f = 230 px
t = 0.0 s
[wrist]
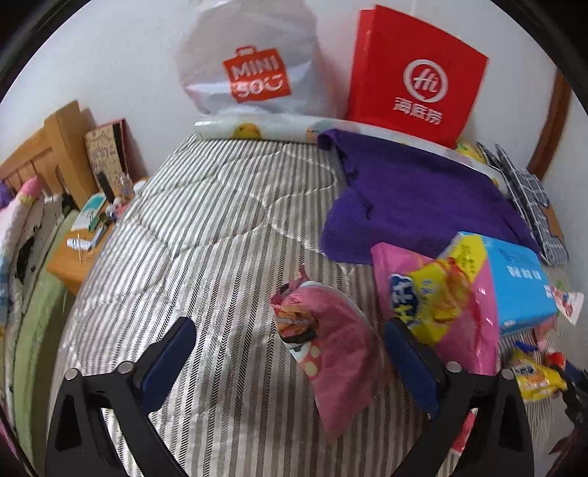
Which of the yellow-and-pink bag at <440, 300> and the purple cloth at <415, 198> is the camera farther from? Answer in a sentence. Of the yellow-and-pink bag at <440, 300> and the purple cloth at <415, 198>, the more distant from the viewpoint is the purple cloth.
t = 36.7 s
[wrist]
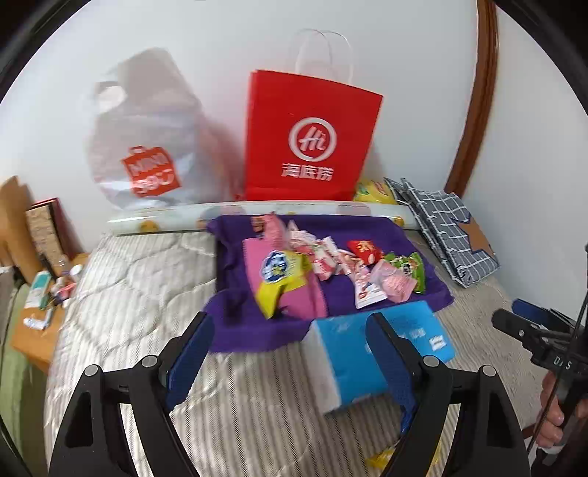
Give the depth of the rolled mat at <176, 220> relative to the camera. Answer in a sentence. In camera coordinates, the rolled mat at <176, 220> has a depth of 33.6 cm.
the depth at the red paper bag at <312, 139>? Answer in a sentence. The red paper bag at <312, 139> lies at roughly 36.2 cm from the camera.
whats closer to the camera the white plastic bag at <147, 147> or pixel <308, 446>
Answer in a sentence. Of pixel <308, 446> and the white plastic bag at <147, 147>, the one nearer the lens is pixel <308, 446>.
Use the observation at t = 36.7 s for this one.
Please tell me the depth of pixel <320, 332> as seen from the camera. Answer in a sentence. Looking through the camera, pixel <320, 332> is about 19.6 cm away.
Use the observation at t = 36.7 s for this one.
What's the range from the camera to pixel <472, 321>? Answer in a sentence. The camera's distance to pixel <472, 321> comes out to 29.2 cm.
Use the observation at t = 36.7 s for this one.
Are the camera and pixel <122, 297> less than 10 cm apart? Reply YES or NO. NO.
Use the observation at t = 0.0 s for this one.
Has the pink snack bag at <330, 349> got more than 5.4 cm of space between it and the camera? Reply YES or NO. YES.
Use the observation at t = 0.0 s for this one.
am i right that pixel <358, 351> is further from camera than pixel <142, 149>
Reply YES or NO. NO.
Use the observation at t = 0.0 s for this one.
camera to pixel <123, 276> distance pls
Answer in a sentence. As far as I can tell, pixel <123, 276> is 16.1 cm from the camera.
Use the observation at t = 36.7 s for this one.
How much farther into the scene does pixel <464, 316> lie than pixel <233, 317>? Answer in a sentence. The range offset of pixel <464, 316> beyond pixel <233, 317> is 6.4 cm.
